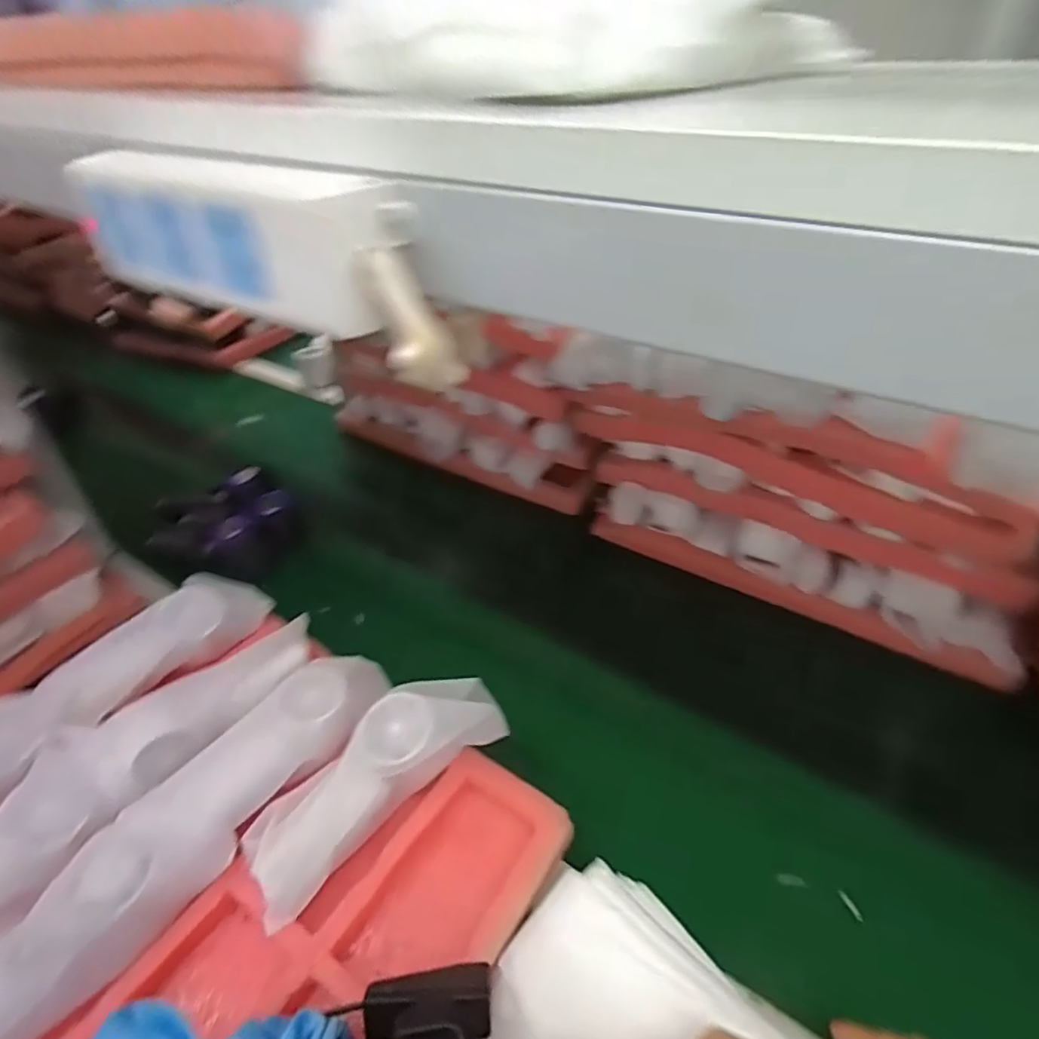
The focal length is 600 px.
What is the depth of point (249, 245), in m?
0.234
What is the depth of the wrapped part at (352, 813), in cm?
44.0
